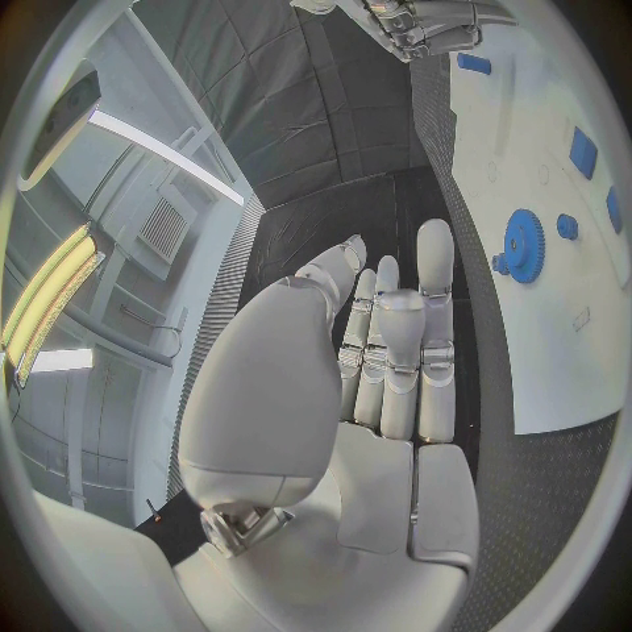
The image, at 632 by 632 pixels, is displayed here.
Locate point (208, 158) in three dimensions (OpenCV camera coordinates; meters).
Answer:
(-1.514, -1.759, 1.792)

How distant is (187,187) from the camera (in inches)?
59.89

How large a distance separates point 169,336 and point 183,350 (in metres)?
0.37

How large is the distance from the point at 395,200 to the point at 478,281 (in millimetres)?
820

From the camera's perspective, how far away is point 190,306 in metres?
1.40

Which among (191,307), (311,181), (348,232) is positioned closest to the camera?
(348,232)

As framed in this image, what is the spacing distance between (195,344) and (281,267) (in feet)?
2.84

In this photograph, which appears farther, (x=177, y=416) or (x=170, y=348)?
(x=170, y=348)

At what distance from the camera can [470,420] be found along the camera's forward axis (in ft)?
1.52

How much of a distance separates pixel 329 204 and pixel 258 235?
58.8 centimetres

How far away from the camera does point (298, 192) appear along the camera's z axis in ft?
4.01

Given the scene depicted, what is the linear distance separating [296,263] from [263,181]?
0.66 meters

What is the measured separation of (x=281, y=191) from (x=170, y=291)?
1.56 metres

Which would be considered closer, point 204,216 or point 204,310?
point 204,310

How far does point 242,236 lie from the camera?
1.40 metres

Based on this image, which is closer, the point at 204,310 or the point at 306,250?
the point at 306,250

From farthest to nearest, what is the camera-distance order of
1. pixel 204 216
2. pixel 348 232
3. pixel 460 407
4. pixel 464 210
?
pixel 204 216, pixel 348 232, pixel 460 407, pixel 464 210

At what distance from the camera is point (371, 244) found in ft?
2.78

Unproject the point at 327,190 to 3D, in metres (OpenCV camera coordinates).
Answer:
(0.057, -0.729, 1.139)

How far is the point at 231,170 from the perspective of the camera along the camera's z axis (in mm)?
2147

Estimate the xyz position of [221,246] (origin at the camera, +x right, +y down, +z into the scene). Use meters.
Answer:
(-0.936, -0.555, 1.517)

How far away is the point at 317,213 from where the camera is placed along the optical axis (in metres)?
1.09

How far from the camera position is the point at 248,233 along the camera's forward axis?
1.37m
